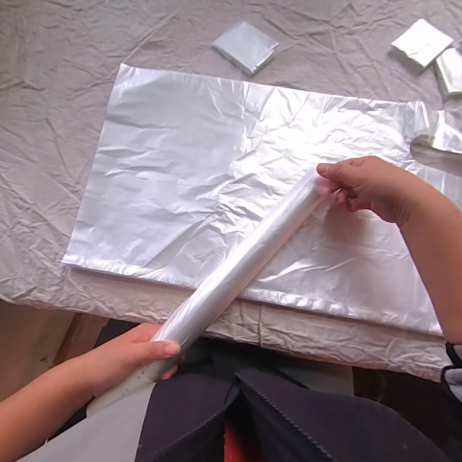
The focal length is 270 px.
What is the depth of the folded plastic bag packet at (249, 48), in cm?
42.6
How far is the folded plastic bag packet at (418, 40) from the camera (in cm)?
42.5
